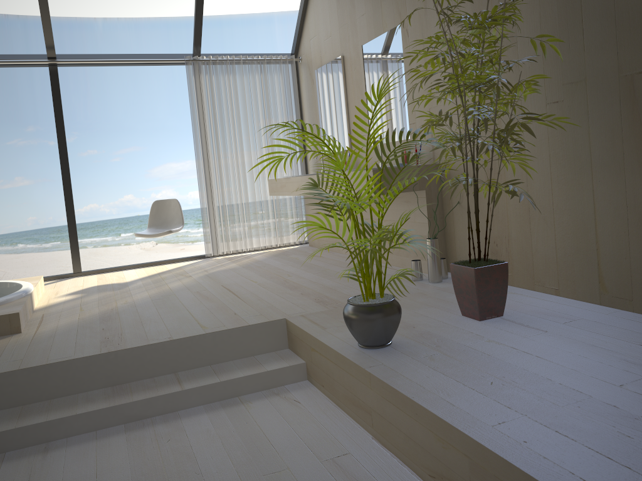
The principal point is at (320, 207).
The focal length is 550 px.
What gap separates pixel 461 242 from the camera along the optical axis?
12.3ft

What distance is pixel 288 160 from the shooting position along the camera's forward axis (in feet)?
20.1

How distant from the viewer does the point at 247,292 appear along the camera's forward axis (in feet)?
12.7

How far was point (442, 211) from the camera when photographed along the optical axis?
3.91 metres

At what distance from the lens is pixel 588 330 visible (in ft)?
7.83

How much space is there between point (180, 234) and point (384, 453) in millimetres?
14320

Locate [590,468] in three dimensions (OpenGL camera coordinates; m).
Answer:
(0.66, -0.64, -1.35)

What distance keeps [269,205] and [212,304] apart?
2558 mm

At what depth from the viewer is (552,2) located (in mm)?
2830

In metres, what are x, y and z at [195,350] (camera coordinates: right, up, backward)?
(-0.65, -0.74, -2.88)

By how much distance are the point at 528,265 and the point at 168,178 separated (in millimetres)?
13599

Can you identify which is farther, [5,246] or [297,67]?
[5,246]

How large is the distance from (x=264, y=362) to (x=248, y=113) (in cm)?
358

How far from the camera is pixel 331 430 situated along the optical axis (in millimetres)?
2250

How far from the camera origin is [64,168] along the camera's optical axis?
5.36 m

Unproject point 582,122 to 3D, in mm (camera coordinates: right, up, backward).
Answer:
(1288, 419, -2738)

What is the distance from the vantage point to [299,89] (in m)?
6.23

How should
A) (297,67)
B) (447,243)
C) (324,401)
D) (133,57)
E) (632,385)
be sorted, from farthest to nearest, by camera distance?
(297,67) → (133,57) → (447,243) → (324,401) → (632,385)

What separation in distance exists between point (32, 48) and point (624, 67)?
1512cm

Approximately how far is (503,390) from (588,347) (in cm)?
56

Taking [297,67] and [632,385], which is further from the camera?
[297,67]

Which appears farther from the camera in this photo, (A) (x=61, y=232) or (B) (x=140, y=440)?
(A) (x=61, y=232)

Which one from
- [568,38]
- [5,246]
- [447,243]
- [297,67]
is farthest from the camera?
[5,246]
